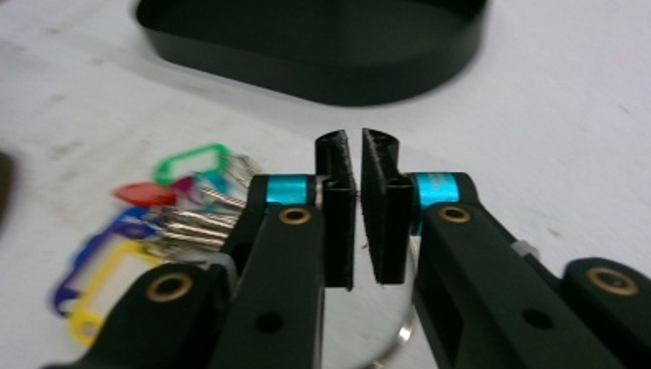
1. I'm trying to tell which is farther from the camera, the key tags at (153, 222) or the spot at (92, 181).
the spot at (92, 181)
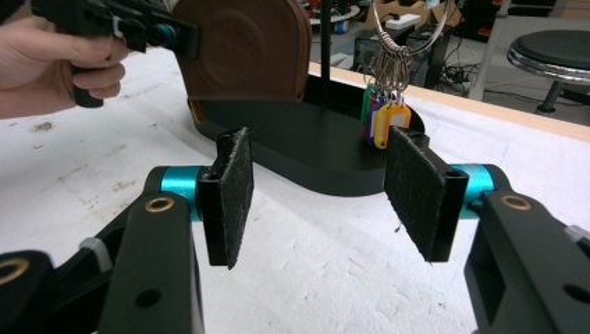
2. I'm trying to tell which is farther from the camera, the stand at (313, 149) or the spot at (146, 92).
the spot at (146, 92)
